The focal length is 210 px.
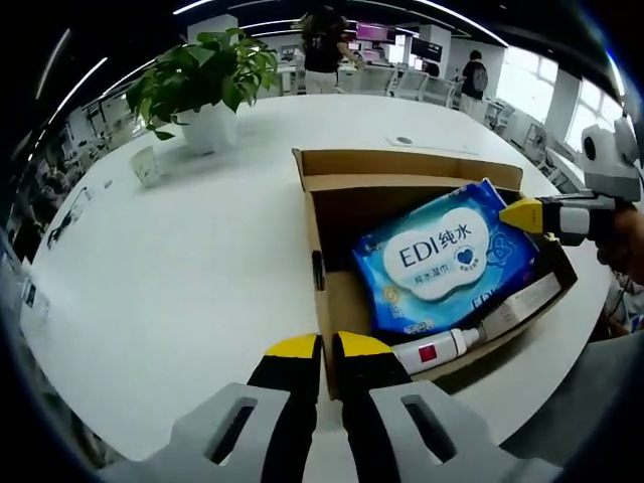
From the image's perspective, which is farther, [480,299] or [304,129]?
[304,129]

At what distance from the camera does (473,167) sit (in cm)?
30.0

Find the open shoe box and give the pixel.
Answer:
[333,181]

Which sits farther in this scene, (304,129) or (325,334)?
(304,129)

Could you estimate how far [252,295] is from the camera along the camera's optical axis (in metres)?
0.208

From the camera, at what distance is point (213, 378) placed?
5.78 inches

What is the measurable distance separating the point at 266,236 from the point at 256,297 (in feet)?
0.270

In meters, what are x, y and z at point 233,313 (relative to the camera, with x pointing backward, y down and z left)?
(-0.194, 0.076, 0.098)

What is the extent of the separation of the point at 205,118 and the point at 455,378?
1.928 feet

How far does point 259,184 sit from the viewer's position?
332 millimetres

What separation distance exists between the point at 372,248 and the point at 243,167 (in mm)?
308

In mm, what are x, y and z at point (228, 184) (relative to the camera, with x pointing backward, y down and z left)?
(-336, -96, 176)

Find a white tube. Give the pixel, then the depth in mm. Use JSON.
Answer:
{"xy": [443, 346], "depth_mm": 135}

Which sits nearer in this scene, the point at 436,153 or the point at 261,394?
the point at 261,394

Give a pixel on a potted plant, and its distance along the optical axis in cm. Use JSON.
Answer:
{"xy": [206, 86], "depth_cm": 27.0}

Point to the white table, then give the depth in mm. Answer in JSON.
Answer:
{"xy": [181, 272], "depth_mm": 220}

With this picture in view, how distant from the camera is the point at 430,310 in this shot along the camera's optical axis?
0.517 ft

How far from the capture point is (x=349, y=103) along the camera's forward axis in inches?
27.85

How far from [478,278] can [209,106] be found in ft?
1.697

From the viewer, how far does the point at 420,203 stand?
0.655 ft

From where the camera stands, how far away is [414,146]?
450 millimetres
